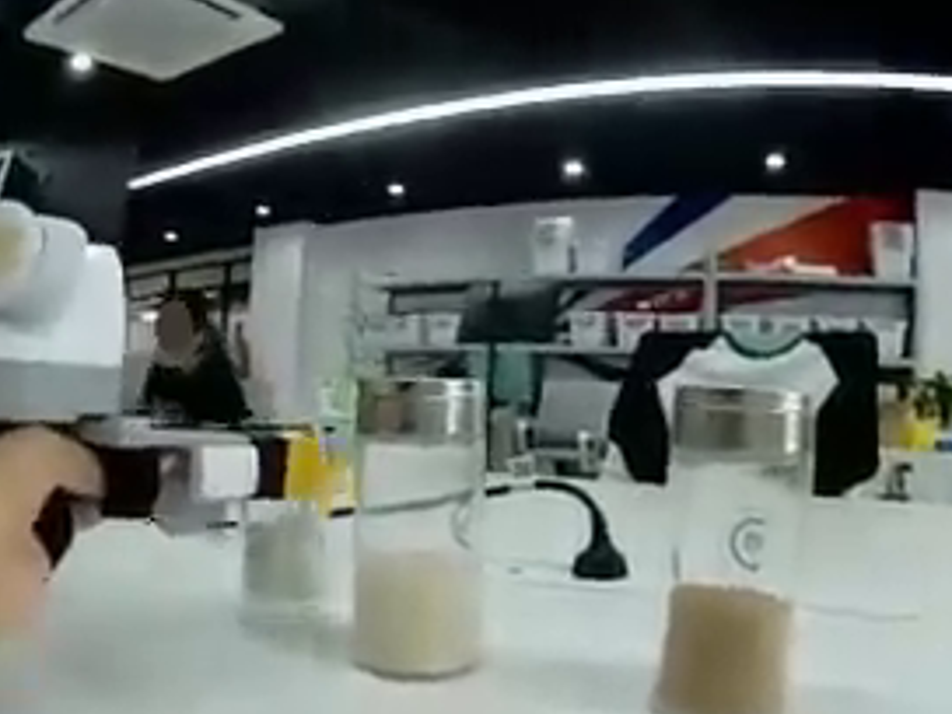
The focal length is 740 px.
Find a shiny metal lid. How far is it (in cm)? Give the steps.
Location: (407, 411)
Endpoints: (358, 411), (481, 411)
Apparent span = 481 - 358 = 123 px
Actual span ≈ 4.9 cm
Depth = focal length · actual span / apparent span = 740 · 4.9 / 123 = 29.5 cm
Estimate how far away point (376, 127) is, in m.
4.227
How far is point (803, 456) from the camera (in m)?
0.250
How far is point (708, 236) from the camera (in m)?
5.119
